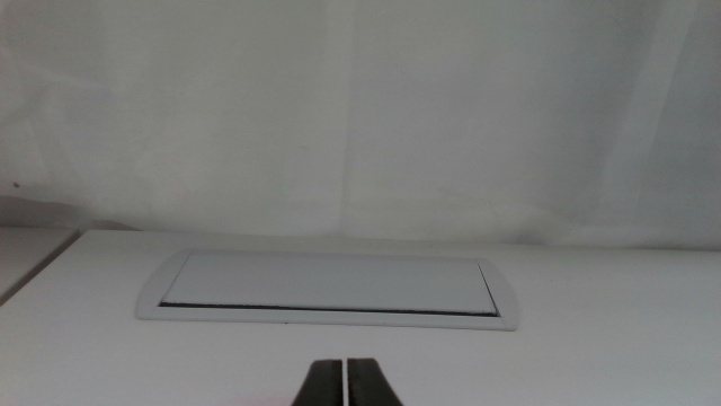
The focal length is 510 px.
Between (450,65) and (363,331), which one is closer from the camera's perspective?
(363,331)

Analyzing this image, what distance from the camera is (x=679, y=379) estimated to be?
0.381 meters

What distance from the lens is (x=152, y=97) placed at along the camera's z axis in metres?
0.507

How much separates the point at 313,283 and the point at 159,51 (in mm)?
264

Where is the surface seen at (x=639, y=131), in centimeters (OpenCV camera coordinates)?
(28.2, -7.7, 52.9)

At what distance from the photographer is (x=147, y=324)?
1.369 feet

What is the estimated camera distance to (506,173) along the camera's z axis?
21.56 inches

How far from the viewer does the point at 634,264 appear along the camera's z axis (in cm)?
55.0

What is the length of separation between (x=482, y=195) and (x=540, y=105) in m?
0.111

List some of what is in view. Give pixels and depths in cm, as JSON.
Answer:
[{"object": "panel", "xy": [327, 287], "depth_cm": 47.8}]

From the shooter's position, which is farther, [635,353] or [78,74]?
[78,74]

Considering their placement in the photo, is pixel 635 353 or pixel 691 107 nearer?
pixel 635 353

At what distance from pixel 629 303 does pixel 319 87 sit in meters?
0.358

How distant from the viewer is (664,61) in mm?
497

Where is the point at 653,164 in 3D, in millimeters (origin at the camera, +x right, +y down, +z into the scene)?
(307, -44, 547)

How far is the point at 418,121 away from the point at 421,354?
0.235m

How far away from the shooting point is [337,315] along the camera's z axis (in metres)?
0.439

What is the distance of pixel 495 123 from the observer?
52.1 centimetres
